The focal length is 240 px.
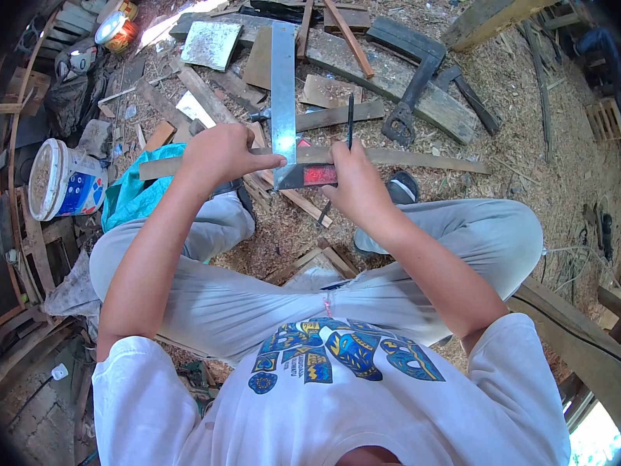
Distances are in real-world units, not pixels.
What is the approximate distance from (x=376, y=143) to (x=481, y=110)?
1.316 feet

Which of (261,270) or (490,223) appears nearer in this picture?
(490,223)

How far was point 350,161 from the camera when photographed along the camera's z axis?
1.066 feet

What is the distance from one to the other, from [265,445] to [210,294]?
25.9 cm

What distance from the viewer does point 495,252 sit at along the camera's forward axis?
27.1cm

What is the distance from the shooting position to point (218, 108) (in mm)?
651

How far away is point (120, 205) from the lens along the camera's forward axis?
53.9cm

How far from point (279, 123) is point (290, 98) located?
47 millimetres

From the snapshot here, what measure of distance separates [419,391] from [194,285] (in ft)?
1.095

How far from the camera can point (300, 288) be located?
22.73 inches

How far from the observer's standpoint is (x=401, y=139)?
65.8cm

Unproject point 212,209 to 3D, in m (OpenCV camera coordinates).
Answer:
(-0.249, -0.060, 0.572)

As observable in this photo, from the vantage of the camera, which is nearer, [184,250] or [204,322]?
[204,322]

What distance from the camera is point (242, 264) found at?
78.8 cm

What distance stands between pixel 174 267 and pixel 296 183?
0.224 m

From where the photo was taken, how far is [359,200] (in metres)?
0.313

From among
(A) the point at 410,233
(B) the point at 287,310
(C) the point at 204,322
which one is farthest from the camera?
(B) the point at 287,310

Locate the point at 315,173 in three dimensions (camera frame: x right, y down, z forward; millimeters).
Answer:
(8, -101, 393)

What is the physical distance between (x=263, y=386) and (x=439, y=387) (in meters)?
0.180

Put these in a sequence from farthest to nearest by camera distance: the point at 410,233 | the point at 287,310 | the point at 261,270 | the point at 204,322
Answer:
1. the point at 261,270
2. the point at 287,310
3. the point at 204,322
4. the point at 410,233

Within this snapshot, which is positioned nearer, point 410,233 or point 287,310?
point 410,233

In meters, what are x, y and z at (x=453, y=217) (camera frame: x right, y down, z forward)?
(0.260, -0.030, 0.380)

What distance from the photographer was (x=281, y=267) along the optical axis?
2.460 feet
